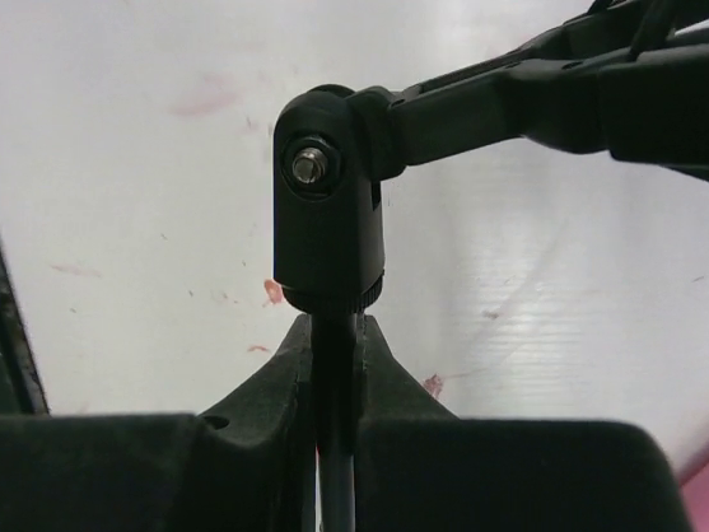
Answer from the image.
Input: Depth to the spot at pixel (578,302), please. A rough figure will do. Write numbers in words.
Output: Two hundred twenty-six millimetres
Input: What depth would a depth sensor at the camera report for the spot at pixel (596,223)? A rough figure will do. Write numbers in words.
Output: Two hundred fifteen millimetres
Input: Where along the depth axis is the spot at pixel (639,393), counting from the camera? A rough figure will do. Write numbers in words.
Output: Two hundred thirty-three millimetres
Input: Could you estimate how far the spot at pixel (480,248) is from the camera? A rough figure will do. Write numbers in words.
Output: Two hundred twenty-eight millimetres
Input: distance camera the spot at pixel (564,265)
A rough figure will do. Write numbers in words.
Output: Two hundred twenty-three millimetres
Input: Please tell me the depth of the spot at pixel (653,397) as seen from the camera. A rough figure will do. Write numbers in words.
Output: Two hundred thirty-two millimetres
